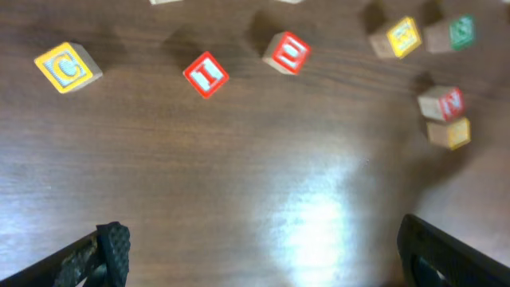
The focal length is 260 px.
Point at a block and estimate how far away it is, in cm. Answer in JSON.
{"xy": [68, 66], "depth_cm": 20.3}
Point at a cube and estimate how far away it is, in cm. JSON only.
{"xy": [441, 100], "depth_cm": 30.9}
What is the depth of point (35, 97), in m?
0.227
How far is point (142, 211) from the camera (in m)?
0.281
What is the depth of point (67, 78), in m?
0.204
